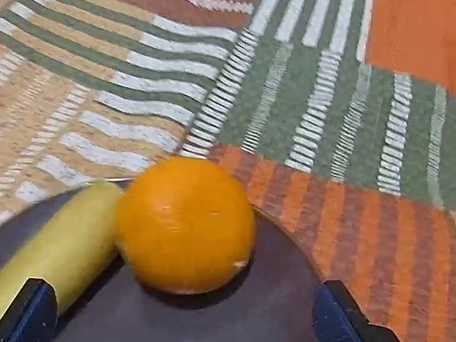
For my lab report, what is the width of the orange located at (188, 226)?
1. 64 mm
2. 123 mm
1. 64 mm
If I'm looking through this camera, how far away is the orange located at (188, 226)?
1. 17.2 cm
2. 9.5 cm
1. 17.2 cm
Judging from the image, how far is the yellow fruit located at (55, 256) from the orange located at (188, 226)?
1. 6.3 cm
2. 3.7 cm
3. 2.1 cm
1. 6.3 cm
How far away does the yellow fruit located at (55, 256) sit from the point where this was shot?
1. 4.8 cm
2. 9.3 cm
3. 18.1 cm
3. 18.1 cm
